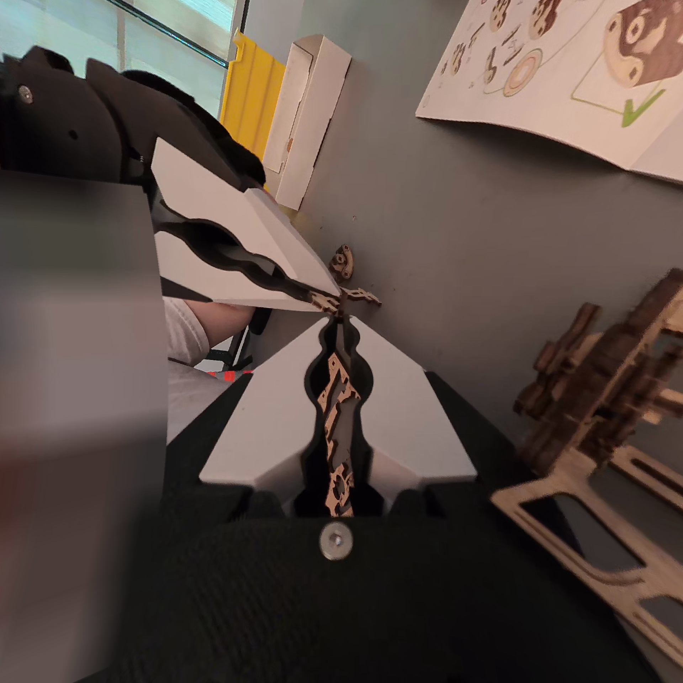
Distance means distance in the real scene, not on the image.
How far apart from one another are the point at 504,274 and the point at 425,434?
0.290 feet

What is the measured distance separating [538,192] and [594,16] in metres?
0.050

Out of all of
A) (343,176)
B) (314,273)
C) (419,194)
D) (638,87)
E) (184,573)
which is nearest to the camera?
(184,573)

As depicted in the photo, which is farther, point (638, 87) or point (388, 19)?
point (388, 19)

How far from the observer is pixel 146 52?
1995mm

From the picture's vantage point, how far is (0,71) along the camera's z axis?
0.384 feet

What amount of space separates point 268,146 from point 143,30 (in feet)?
8.481

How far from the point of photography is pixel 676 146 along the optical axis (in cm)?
8.3

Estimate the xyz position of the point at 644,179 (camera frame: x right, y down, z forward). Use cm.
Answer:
(9.4, -5.0, 8.9)

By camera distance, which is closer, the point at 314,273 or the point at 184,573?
the point at 184,573

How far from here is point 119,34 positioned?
191.0cm

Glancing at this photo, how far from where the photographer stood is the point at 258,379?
0.092 meters

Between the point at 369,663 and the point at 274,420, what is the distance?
0.166 ft

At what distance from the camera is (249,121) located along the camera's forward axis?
452mm

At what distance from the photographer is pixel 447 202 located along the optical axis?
0.522 ft

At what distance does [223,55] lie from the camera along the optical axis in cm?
210.8

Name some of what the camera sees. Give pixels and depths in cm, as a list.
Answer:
- white box (306, 118): 32.1 cm

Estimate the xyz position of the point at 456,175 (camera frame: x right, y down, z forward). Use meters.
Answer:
(0.062, -0.090, 0.155)
